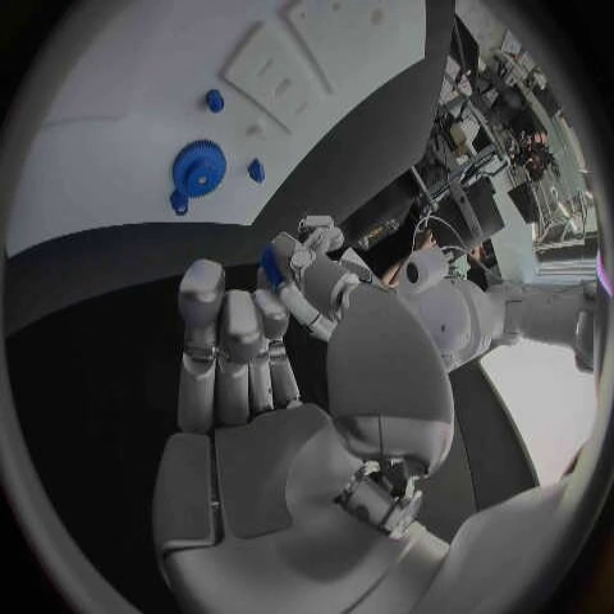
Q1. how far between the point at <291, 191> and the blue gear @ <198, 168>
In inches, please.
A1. approx. 8 in

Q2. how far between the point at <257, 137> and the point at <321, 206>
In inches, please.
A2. approx. 12 in

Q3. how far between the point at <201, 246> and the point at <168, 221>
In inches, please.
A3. approx. 4 in

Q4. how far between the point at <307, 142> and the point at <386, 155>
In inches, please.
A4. approx. 11 in

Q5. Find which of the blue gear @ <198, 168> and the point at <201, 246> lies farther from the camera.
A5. the point at <201, 246>

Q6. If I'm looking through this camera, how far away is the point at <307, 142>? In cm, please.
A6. approx. 21 cm

